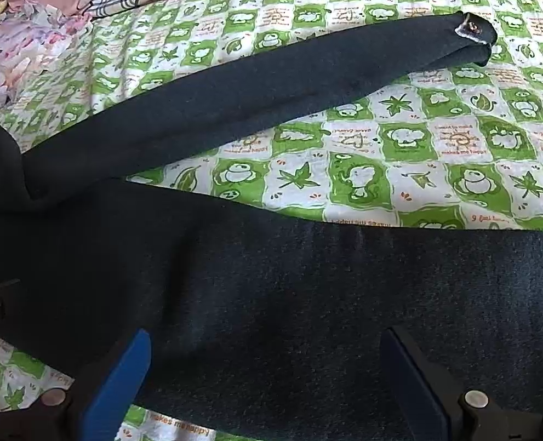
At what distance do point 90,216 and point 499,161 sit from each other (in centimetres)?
29.4

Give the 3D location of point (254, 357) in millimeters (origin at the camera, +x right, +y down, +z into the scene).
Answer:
(-8, 63, 147)

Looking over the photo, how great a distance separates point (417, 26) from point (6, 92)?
1.978 feet

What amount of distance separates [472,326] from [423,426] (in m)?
0.077

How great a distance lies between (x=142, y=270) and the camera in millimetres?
188

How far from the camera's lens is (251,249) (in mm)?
183

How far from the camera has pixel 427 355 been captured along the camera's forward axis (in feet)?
0.416

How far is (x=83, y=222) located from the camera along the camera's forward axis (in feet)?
0.718

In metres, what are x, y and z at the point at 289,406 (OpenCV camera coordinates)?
(0.008, 0.079, 0.127)

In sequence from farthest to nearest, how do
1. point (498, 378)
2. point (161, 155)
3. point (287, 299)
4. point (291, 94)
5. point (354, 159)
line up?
point (291, 94) → point (161, 155) → point (354, 159) → point (287, 299) → point (498, 378)

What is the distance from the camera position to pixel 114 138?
0.868 feet

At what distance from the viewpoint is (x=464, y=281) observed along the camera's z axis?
138 millimetres

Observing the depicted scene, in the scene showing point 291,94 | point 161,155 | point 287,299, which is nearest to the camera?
point 287,299

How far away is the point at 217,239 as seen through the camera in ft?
0.616

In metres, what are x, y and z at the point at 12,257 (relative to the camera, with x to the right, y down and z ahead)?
(-0.214, 0.028, 0.217)

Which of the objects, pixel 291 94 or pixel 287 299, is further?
pixel 291 94

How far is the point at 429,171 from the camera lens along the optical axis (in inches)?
8.02

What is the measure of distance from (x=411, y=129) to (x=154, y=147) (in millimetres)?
195

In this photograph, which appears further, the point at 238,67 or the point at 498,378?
the point at 238,67

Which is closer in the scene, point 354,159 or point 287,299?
point 287,299

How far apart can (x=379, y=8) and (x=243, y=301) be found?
34.9cm

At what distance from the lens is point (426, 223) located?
177mm

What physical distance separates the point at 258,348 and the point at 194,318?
0.128ft
